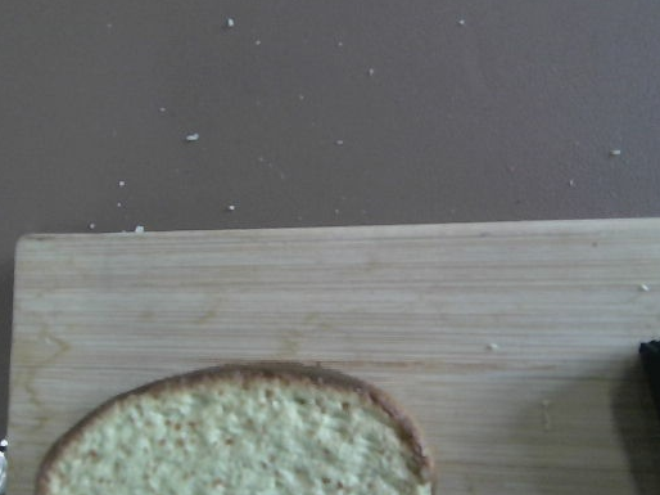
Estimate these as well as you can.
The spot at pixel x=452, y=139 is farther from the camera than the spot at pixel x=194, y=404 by 2.4 centimeters.
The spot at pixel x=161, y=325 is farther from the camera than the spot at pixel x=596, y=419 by 2.4 centimeters.
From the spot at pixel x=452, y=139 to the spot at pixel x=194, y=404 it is 11.0 centimeters.
